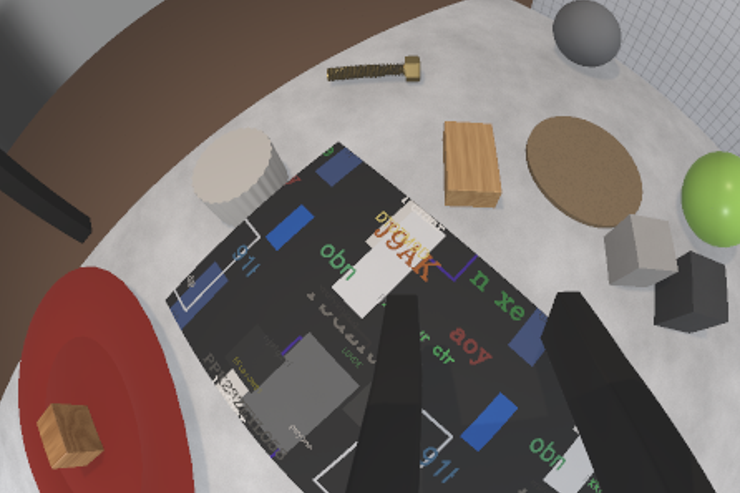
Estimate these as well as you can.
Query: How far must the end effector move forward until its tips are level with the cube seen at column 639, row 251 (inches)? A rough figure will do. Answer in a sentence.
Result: The forward distance from the fingertips along the gripper's axis to the cube seen at column 639, row 251 is 2in.
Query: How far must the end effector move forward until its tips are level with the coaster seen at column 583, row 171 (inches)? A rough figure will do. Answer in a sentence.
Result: The forward distance from the fingertips along the gripper's axis to the coaster seen at column 583, row 171 is 5in.
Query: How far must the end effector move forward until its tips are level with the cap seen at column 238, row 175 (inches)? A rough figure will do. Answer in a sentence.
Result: The forward distance from the fingertips along the gripper's axis to the cap seen at column 238, row 175 is 4in.
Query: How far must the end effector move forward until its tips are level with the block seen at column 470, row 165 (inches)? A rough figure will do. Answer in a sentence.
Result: The forward distance from the fingertips along the gripper's axis to the block seen at column 470, row 165 is 4in.
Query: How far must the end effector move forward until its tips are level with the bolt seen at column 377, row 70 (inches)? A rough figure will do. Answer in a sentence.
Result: The forward distance from the fingertips along the gripper's axis to the bolt seen at column 377, row 70 is 7in.
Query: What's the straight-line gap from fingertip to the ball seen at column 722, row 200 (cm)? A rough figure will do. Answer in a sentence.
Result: The ball seen at column 722, row 200 lies roughly 19cm from the fingertips.
